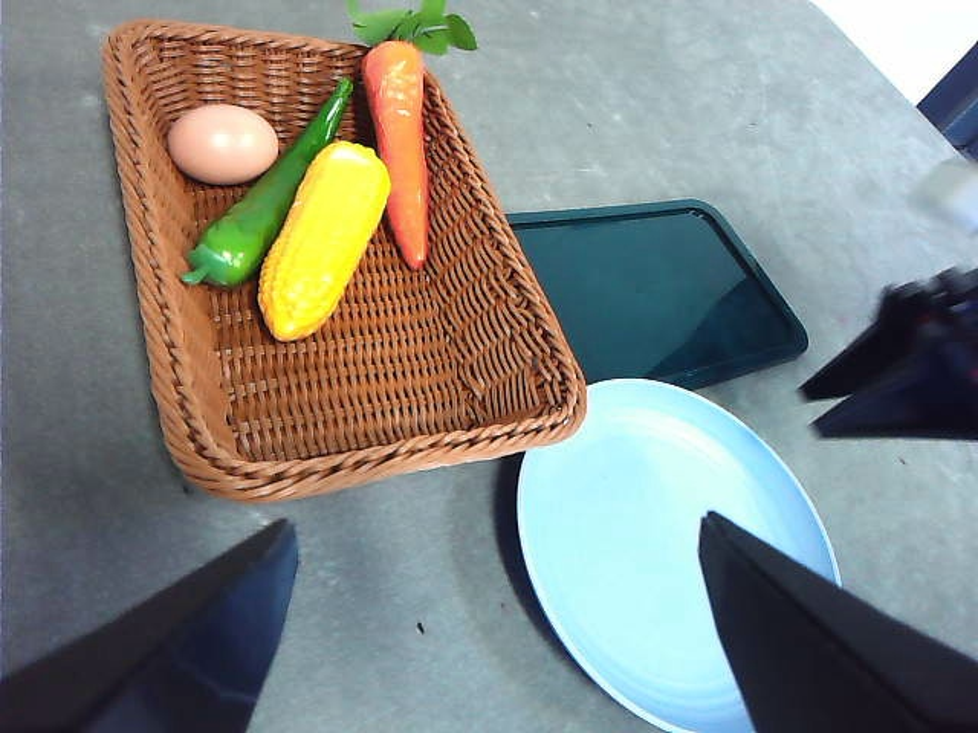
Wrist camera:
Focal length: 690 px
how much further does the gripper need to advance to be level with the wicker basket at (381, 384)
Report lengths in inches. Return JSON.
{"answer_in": 10}
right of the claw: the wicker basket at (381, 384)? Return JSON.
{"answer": false}
